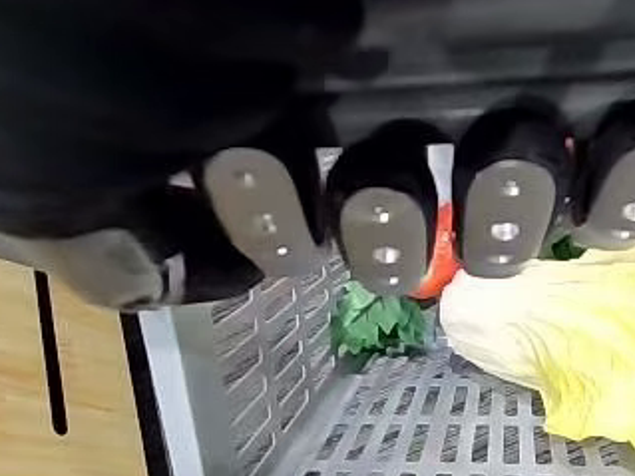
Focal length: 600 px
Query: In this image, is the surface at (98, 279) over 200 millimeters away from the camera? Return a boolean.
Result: false
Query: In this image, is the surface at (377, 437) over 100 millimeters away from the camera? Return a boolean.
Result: true
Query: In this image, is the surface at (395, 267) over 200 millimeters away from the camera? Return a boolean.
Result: false
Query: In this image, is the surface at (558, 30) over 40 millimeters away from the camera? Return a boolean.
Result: true
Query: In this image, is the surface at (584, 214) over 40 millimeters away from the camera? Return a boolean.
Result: true
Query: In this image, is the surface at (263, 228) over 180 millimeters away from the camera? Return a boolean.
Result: false
